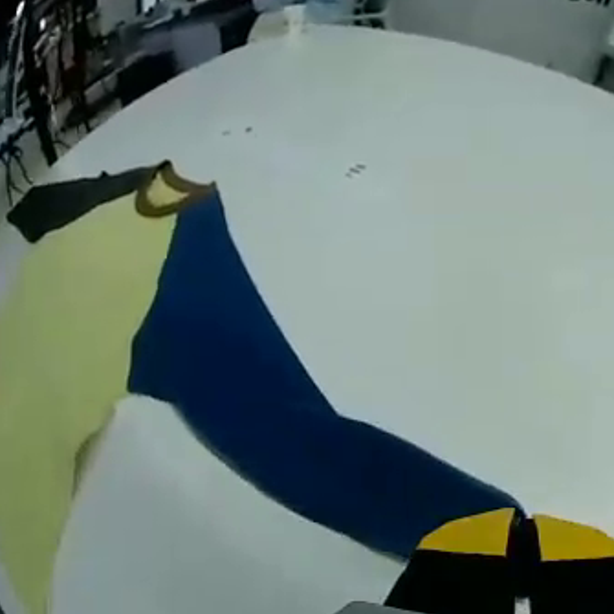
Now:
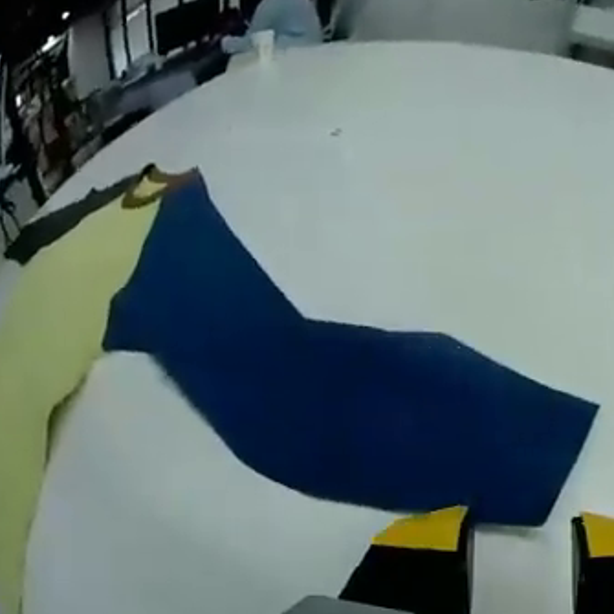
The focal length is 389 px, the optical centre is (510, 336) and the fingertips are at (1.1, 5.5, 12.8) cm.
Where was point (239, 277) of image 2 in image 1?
[250, 323]
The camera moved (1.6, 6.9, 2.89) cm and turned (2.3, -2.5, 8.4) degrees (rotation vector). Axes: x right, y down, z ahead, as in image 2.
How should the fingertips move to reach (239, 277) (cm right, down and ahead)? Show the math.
Match in image 1: (250, 323)
Lens distortion: too large to triangulate
Depth ≈ 19.2 cm
Right of the camera ≈ -16.5 cm
Down from the camera ≈ -3.6 cm
Offset = (right, down, depth) − fingertips = (-16.5, -3.6, 19.2) − (1.1, 5.5, 12.8) = (-17.6, -9.1, 6.4) cm
Between the fingers? no
